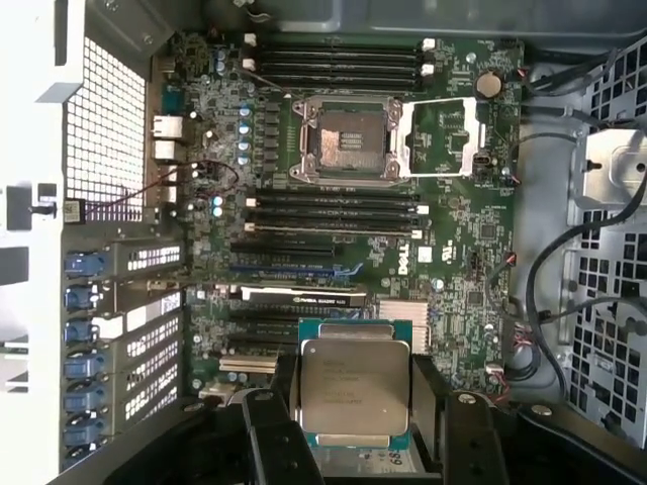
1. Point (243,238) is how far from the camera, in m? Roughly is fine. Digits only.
0.35
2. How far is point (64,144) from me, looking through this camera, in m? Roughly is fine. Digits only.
0.20
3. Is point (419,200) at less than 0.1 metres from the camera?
no
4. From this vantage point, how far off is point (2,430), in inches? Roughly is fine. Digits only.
16
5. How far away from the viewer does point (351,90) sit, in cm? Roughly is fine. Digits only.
34
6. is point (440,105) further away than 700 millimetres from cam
no
